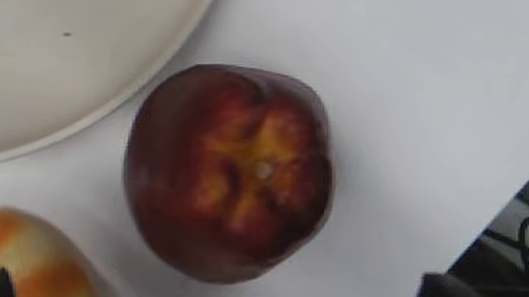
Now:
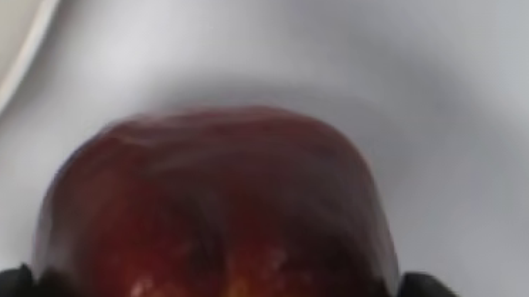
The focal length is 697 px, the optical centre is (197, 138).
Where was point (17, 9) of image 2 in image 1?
[150, 37]
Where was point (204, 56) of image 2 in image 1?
hidden
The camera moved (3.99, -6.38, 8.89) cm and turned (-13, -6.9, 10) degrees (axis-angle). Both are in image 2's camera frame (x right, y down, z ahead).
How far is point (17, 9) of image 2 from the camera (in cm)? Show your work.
Same point in image 1: (150, 37)
Lens distortion: small
Corrected for the turn = (150, 37) rotated by (13, 6.9, -10) degrees = (201, -129)
Parallax in x = 201 - 17 = 184 px
Pixels from centre = 201 - 197 = 4 px
Depth = (focal length * move right - pixels from centre * move ahead) / parallax = (697 * 3.99 - 4 * 8.89) / 184 = (2781.03 - 35.56) / 184 = 2745.47 / 184 = 14.9 cm
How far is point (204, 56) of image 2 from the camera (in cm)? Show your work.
Same point in image 1: hidden, so can't triangulate
Estimated depth ~ 16.2 cm
